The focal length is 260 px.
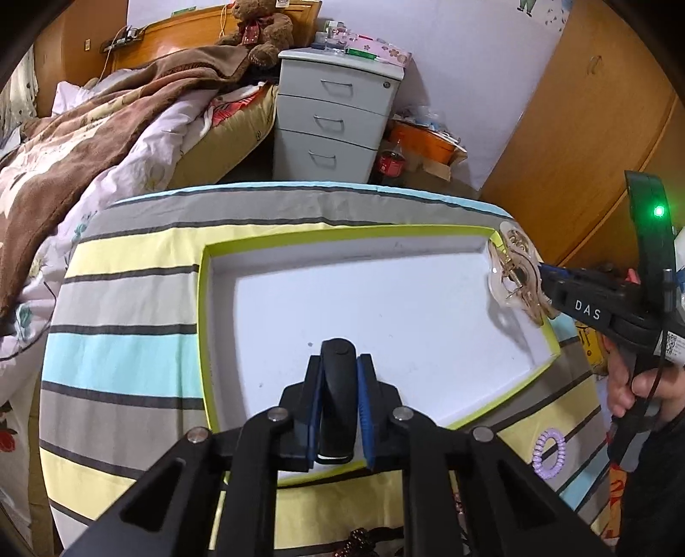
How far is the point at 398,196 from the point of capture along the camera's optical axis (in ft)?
0.941

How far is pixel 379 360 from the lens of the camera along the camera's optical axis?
0.176 meters

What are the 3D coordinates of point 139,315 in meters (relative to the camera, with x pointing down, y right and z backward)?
(0.015, -0.150, -0.156)

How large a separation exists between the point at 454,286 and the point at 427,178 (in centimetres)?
102.7

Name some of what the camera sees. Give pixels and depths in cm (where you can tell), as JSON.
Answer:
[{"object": "black wristband", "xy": [338, 399], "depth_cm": 10.1}, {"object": "clip", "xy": [516, 274], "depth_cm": 16.7}, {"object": "purple spiral hair tie", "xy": [550, 454]}, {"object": "grey drawer cabinet", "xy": [338, 116], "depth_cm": 73.6}]

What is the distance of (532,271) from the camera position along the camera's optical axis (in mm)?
156

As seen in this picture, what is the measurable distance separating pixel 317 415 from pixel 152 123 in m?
0.664

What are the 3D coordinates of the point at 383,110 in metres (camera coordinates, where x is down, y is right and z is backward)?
(-0.592, 0.145, -0.689)

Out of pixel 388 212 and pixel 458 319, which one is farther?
pixel 388 212

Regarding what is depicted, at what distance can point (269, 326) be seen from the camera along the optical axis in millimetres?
173

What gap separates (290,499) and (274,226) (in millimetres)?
212

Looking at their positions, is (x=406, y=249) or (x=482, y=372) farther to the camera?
(x=406, y=249)

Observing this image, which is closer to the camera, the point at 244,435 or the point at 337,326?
the point at 244,435

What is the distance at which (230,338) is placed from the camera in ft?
0.532

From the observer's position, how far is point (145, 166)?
346 mm

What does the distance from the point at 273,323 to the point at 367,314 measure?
6.8 cm

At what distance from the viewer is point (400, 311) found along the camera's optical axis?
7.89 inches

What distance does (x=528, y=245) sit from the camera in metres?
0.178
